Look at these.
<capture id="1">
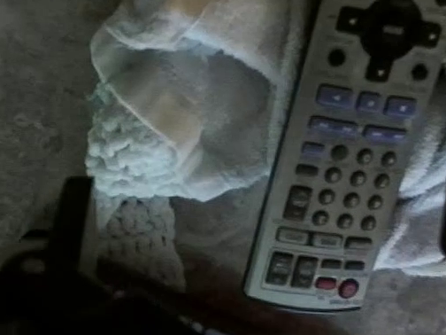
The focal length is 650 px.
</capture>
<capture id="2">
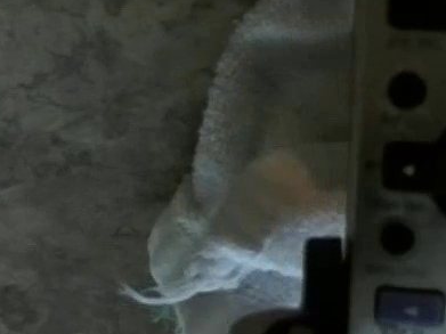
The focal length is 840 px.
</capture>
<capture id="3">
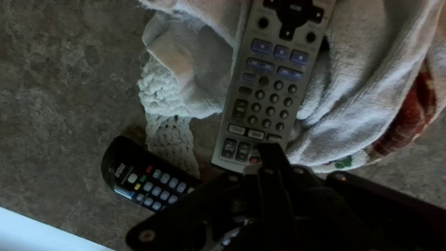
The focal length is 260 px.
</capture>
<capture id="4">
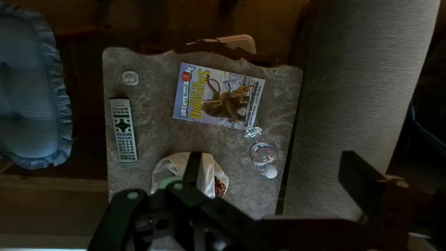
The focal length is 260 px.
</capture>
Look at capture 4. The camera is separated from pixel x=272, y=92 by 753 mm.
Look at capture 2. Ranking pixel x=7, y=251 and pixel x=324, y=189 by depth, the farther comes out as pixel x=7, y=251.
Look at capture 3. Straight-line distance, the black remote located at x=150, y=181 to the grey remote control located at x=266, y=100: 125 mm.
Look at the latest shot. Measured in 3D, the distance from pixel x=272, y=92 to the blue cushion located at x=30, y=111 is 736 mm.
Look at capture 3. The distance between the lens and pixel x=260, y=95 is 167 mm.
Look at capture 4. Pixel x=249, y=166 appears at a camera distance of 790 mm.
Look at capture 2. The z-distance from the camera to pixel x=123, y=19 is 232 mm.
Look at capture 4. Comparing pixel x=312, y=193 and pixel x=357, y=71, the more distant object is pixel x=312, y=193.
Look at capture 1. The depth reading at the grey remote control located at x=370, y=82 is 237 mm.
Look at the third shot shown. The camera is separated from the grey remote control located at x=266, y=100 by 168 mm.
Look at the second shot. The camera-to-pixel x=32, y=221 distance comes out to 259 mm.
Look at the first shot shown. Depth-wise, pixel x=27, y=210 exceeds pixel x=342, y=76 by 68 mm.
